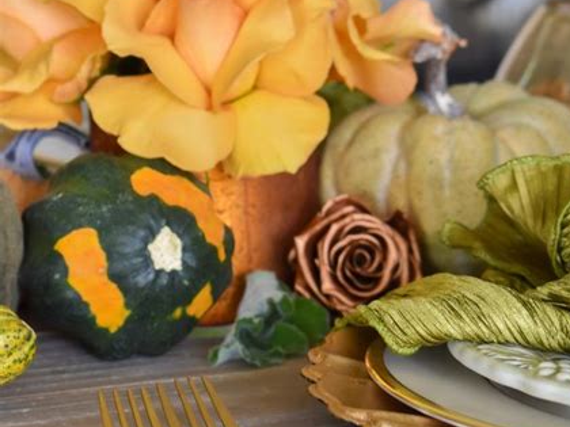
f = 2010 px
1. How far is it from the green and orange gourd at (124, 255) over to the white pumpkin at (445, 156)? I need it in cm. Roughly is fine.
20cm
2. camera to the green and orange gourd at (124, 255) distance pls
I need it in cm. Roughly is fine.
96cm
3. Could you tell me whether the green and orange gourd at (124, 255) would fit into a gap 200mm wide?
yes
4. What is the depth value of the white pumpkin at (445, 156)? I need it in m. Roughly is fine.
1.07m
